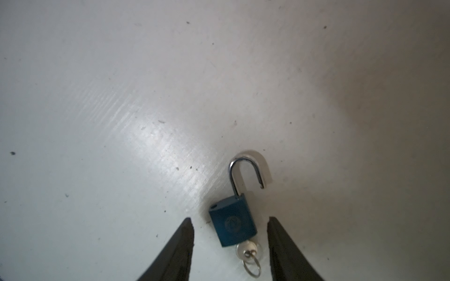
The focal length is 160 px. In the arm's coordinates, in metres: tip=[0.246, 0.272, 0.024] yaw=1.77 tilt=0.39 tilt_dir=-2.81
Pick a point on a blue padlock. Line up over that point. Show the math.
Blue padlock: at (232, 224)
Going straight down, the gripper lands at: (229, 220)
Offset right in the picture ~ 0.002 m
Offset up in the picture ~ -0.002 m
Picture right, in the arm's axes = (cos(yaw), sin(yaw)) = (cos(1.77), sin(1.77)) = (-0.198, 0.980)
Picture up, in the arm's axes = (-sin(yaw), cos(yaw)) = (-0.980, -0.198)
Move = offset right * picture right + offset up * picture up = 0.002 * (-0.198, 0.980) + (-0.002) * (-0.980, -0.198) = (0.002, 0.002) m
Goal = tip + move = (0.246, 0.272) + (0.002, 0.002) = (0.248, 0.274) m
Distance to move = sqrt(0.002**2 + 0.002**2) = 0.003 m
Lined up to begin with (within 0.02 m)? 0.003 < 0.02, so yes
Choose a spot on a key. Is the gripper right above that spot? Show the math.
Key: at (246, 250)
Going straight down, the gripper lands at: (229, 220)
Offset right in the picture ~ 0.011 m
Offset up in the picture ~ -0.026 m
Picture right, in the arm's axes = (cos(yaw), sin(yaw)) = (cos(1.77), sin(1.77)) = (-0.198, 0.980)
Picture up, in the arm's axes = (-sin(yaw), cos(yaw)) = (-0.980, -0.198)
Move = offset right * picture right + offset up * picture up = 0.011 * (-0.198, 0.980) + (-0.026) * (-0.980, -0.198) = (0.023, 0.016) m
Goal = tip + move = (0.246, 0.272) + (0.023, 0.016) = (0.269, 0.288) m
Distance to move = sqrt(0.023**2 + 0.016**2) = 0.028 m
Lined up (within 0.02 m)? 0.028 >= 0.02, so no
